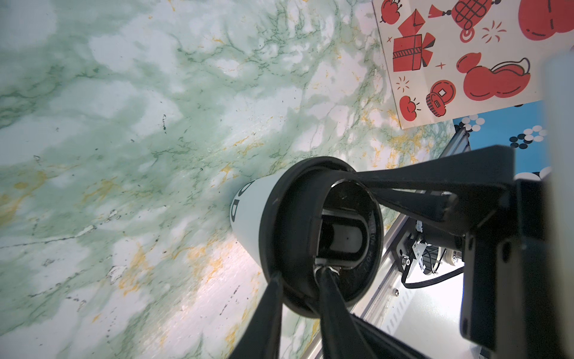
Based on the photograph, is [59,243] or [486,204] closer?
[486,204]

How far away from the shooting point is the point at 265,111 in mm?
221

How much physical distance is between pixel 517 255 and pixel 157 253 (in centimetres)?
21.7

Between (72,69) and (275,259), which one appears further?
(72,69)

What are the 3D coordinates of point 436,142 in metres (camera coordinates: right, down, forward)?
(0.299, -0.047, 0.443)

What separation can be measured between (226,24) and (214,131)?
102 mm

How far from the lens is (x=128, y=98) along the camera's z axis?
0.157 metres

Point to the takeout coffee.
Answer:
(248, 214)

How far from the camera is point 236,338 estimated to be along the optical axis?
0.646 ft

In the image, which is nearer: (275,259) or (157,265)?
(275,259)

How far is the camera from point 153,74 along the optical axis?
166 mm

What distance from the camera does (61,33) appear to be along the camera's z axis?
0.453ft

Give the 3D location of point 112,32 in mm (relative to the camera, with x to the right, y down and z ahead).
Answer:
(-143, -95, 153)

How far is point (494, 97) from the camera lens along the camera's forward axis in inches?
10.07

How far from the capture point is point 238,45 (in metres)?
0.206

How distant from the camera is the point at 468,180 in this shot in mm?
85

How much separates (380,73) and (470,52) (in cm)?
11.6

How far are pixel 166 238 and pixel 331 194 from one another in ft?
0.484
